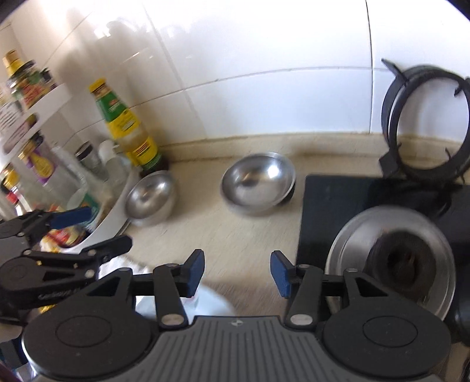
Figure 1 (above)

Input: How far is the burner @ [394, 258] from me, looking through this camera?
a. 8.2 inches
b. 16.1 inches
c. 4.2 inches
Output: a
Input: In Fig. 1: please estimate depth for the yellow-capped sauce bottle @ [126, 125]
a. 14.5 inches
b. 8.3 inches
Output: a
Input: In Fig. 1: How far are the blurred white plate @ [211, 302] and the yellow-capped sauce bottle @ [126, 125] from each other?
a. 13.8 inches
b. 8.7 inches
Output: a
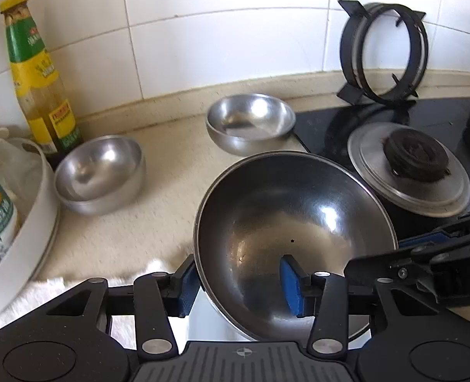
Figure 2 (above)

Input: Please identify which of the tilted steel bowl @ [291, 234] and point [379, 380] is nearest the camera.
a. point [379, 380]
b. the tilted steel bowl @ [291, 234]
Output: a
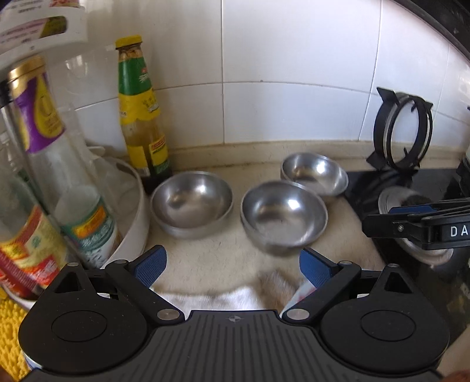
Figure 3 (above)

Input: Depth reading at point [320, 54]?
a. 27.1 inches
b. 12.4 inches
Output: b
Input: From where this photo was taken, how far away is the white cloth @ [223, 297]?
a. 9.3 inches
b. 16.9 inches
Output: a
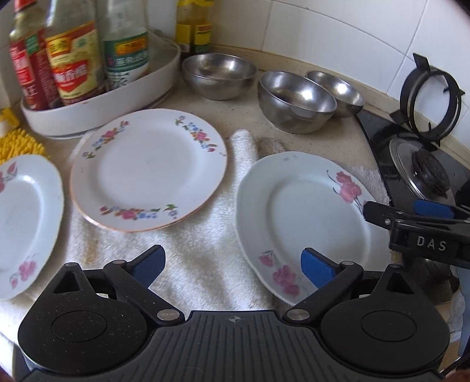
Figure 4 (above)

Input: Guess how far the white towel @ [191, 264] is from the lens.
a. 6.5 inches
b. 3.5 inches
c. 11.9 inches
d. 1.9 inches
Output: a
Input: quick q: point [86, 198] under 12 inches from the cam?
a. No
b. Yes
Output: b
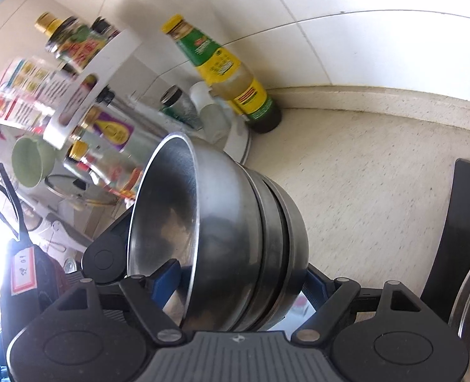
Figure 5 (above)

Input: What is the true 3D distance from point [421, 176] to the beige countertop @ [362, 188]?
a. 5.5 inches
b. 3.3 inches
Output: b
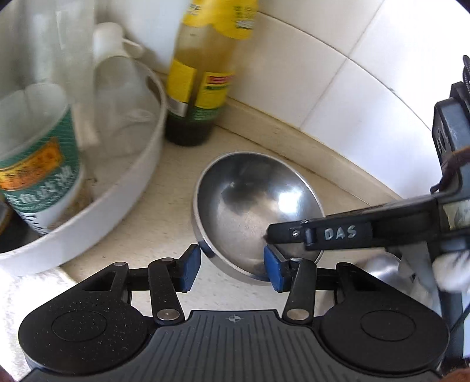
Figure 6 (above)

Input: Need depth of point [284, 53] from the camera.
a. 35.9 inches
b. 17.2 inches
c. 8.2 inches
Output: c
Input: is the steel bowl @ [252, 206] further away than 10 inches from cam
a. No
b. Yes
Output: a
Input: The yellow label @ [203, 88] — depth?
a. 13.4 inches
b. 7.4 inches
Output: b
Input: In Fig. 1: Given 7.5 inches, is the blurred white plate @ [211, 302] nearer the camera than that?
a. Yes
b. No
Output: b
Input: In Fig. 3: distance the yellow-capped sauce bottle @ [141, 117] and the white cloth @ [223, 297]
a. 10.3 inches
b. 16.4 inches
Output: a
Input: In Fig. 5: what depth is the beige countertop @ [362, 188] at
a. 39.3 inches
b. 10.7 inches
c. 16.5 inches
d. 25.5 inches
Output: b
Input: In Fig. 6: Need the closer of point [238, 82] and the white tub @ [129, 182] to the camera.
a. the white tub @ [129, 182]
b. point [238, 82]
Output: a
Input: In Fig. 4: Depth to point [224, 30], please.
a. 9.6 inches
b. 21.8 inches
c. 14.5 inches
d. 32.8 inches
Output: c
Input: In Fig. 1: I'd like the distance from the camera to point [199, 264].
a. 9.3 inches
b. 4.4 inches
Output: b
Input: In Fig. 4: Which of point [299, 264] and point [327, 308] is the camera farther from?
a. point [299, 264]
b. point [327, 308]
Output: a
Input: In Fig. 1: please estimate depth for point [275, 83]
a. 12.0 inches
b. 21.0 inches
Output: a
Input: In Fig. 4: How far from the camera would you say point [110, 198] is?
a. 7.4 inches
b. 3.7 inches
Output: a
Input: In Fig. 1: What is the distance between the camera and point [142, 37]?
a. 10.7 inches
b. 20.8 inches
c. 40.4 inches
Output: a
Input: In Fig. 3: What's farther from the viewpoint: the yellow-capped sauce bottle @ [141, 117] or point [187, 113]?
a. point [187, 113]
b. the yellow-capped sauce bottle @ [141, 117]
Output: a
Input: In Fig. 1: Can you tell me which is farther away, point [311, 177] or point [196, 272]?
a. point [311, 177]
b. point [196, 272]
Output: a
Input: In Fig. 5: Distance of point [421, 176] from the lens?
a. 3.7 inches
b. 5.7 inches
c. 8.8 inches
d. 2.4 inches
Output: c
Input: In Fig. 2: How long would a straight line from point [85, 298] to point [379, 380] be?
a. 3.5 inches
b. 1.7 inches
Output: a
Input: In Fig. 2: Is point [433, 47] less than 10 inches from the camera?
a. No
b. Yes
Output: a
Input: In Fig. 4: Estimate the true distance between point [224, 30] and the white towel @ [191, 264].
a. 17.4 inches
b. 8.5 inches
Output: a
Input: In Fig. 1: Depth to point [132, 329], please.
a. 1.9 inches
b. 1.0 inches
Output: a
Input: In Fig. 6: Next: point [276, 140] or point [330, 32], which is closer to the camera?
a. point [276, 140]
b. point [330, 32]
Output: b
